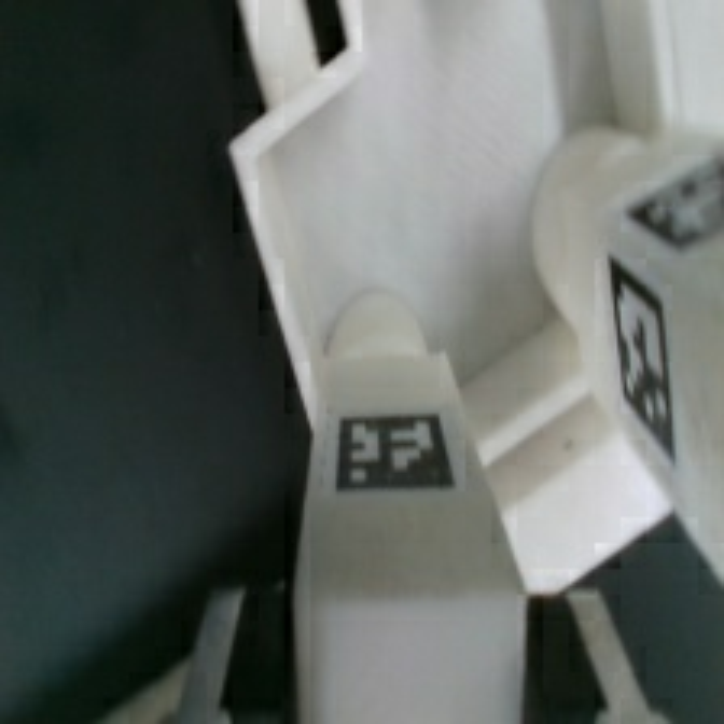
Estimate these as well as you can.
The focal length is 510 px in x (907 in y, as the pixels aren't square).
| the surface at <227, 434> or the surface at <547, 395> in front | surface at <547, 395> |
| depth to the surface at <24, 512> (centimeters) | 16.7 |
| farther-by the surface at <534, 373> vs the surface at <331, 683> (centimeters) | 7.8 |
